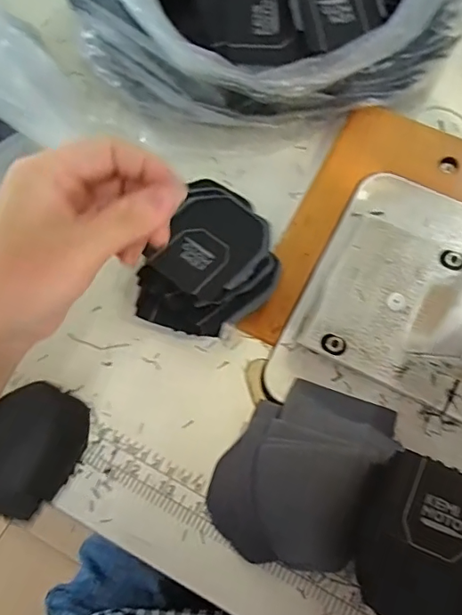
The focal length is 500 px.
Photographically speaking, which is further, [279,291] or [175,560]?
[279,291]

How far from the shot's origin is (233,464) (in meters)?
0.30

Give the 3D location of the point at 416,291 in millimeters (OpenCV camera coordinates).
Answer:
(119, -10, 310)

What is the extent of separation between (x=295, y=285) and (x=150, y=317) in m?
0.10

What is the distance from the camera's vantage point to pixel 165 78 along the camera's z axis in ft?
1.26

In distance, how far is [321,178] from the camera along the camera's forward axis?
1.190 feet

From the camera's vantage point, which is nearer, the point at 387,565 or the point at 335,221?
the point at 387,565

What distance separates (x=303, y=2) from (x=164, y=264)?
183 millimetres

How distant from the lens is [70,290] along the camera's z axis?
237 mm

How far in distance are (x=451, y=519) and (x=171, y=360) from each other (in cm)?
19.4

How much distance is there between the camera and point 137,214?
241mm

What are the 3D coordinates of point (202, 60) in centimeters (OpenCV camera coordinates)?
(-1.6, -15.6, 33.1)

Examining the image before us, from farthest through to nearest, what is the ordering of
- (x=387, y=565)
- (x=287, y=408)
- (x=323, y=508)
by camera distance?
(x=287, y=408), (x=323, y=508), (x=387, y=565)

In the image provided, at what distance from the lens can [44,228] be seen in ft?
0.75

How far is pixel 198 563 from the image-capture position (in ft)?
0.93

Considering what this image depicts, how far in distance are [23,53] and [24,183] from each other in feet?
0.46

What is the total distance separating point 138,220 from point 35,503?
0.18 metres

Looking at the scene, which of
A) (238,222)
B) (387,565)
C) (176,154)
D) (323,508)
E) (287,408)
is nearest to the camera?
(387,565)

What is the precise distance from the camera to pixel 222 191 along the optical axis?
1.154 ft

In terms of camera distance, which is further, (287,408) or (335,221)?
(335,221)

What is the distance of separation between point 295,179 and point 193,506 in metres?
0.24

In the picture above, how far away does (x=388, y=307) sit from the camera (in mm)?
312

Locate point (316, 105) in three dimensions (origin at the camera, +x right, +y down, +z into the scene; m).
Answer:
(0.062, -0.143, 0.361)
